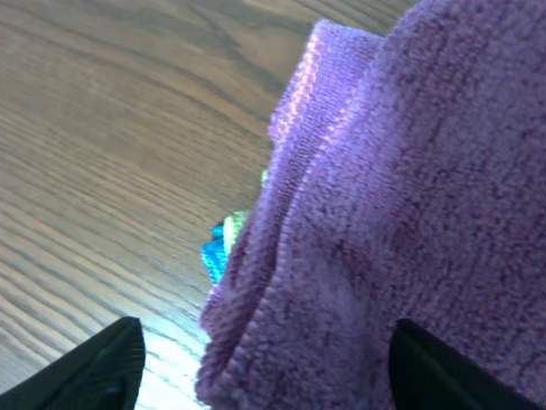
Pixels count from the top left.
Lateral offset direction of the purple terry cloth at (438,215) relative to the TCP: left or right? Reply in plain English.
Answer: I'd say right.
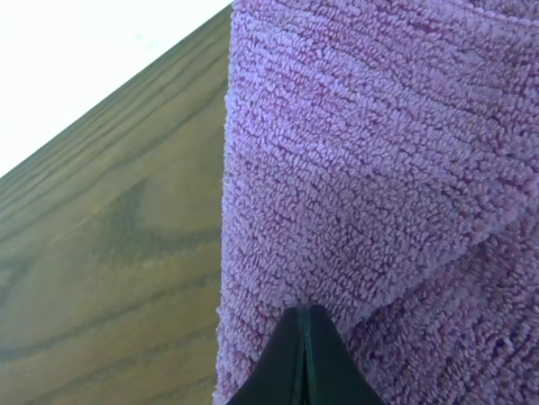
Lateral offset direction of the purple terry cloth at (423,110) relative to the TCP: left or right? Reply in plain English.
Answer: I'd say right.
